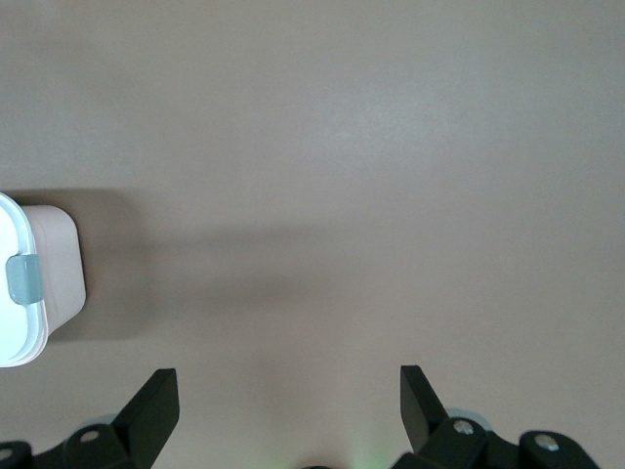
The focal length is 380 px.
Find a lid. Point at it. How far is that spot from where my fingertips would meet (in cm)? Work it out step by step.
Where the fingertips would meet: at (289, 373), depth ≈ 16.4 cm
Lid: at (22, 313), depth ≈ 50.4 cm
Forward = object depth − fingertip depth = 50.4 − 16.4 = 34.0 cm
Right of the fingertips ≈ -38.3 cm
Down from the fingertips ≈ 4.4 cm
Distance = √(forward² + right² + down²) = √(34.0² + (-38.3)² + 4.4²) = 51.4 cm
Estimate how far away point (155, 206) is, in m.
0.623
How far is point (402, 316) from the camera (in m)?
0.641
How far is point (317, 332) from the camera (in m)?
0.653
